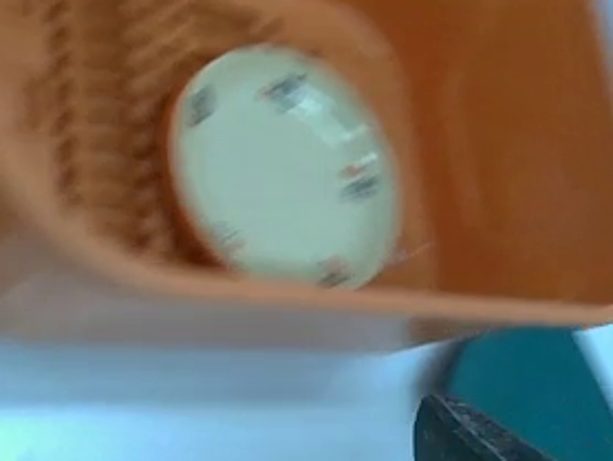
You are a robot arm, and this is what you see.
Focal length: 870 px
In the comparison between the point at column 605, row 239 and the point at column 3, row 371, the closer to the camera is the point at column 3, row 371.
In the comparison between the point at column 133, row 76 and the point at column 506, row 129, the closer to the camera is the point at column 133, row 76.
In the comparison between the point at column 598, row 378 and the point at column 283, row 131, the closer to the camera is the point at column 283, row 131.
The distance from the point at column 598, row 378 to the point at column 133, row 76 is 42.5 cm.
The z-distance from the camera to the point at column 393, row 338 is 46.7 cm.
